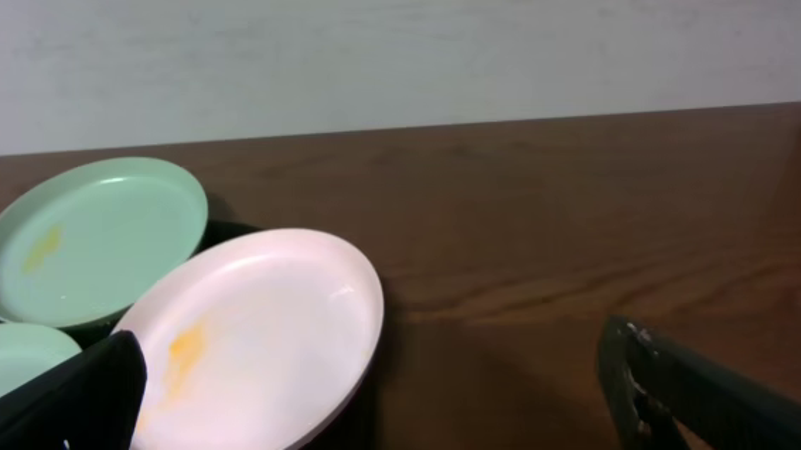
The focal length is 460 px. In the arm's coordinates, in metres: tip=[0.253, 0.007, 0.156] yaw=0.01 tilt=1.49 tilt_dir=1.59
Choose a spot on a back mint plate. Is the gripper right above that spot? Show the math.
Back mint plate: pixel (88, 241)
Spot straight below the gripper: below the image
Offset right in the image ≈ -0.246 m
Offset up in the image ≈ 0.255 m
Image right, in the arm's axes = (cos(yaw), sin(yaw)) = (cos(0.01), sin(0.01)) = (1.000, 0.010)
Image up, in the arm's axes = (-sin(yaw), cos(yaw)) = (-0.010, 1.000)
Move = offset right × image right + offset up × image up = -0.246 × (1.000, 0.010) + 0.255 × (-0.010, 1.000) = (-0.249, 0.253) m
Target = tip + move = (0.253, 0.007) + (-0.249, 0.253) = (0.004, 0.260) m
Length of the move = √((-0.249)² + 0.253²) = 0.355 m
Lined up (within 0.02 m)? 0.355 ≥ 0.02, so no
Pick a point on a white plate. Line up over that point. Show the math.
White plate: pixel (255, 337)
Spot straight below the gripper: below the image
Offset right in the image ≈ -0.082 m
Offset up in the image ≈ 0.154 m
Image right, in the arm's axes = (cos(yaw), sin(yaw)) = (cos(0.01), sin(0.01)) = (1.000, 0.010)
Image up, in the arm's axes = (-sin(yaw), cos(yaw)) = (-0.010, 1.000)
Move = offset right × image right + offset up × image up = -0.082 × (1.000, 0.010) + 0.154 × (-0.010, 1.000) = (-0.084, 0.153) m
Target = tip + move = (0.253, 0.007) + (-0.084, 0.153) = (0.169, 0.160) m
Length of the move = √((-0.084)² + 0.153²) = 0.175 m
Lined up to begin with (within 0.02 m)? 0.175 ≥ 0.02, so no
